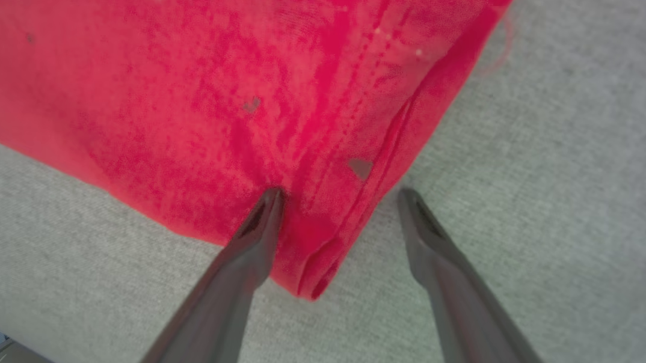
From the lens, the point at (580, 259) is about 4 in away.
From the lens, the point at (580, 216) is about 4 in away.
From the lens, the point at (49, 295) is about 5 in away.
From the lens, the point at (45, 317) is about 5 in away.
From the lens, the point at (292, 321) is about 4 in away.
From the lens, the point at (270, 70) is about 4 in away.
